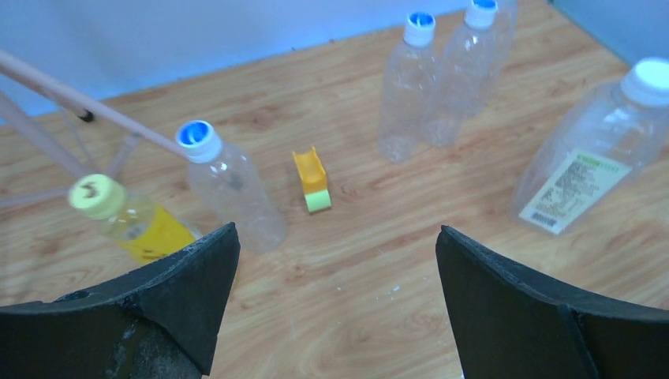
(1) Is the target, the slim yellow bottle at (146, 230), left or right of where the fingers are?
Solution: left
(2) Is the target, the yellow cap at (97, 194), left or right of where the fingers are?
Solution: left
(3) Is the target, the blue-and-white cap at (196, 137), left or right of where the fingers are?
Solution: left
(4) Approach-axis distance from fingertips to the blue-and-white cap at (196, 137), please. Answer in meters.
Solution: roughly 0.128 meters
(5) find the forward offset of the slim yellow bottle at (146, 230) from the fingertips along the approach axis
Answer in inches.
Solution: roughly 2.6 inches
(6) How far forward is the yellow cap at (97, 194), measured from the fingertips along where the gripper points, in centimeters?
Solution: roughly 6.7 centimeters
